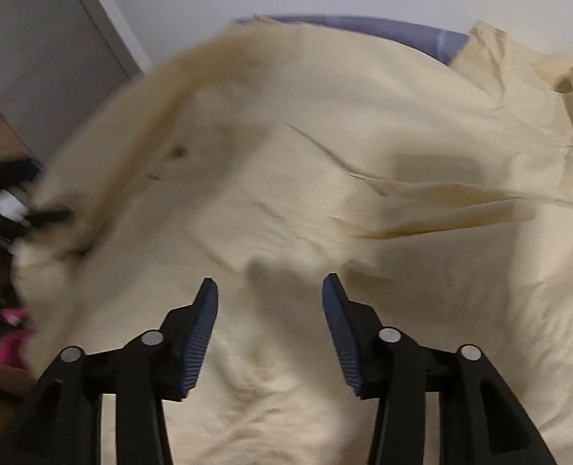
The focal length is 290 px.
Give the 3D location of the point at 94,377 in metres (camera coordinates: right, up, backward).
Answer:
(-0.048, -0.038, -0.054)

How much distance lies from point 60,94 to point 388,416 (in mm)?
1337

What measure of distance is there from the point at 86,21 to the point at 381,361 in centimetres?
138.0

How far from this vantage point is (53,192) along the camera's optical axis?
18.9cm

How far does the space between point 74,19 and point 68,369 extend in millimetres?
1343

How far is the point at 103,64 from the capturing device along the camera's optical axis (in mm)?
867

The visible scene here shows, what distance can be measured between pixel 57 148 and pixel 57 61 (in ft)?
1.261

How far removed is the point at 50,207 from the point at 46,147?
1100 mm

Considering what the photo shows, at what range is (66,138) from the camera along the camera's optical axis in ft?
2.965

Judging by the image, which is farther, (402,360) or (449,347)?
(449,347)

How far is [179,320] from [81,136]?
235 millimetres

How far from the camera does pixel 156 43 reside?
0.763 metres

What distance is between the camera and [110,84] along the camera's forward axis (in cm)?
93.6

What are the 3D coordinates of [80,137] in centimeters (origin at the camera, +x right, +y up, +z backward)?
(-19.4, 8.7, -20.7)

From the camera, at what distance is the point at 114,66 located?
2.977 ft

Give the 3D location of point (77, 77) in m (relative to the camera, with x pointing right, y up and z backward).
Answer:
(-0.859, 0.633, -0.810)

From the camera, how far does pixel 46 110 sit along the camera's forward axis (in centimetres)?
77.7

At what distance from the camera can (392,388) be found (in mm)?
53

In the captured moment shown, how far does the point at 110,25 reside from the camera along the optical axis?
790 mm

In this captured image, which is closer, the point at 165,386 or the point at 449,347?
the point at 165,386

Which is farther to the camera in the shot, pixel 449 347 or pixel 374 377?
pixel 449 347
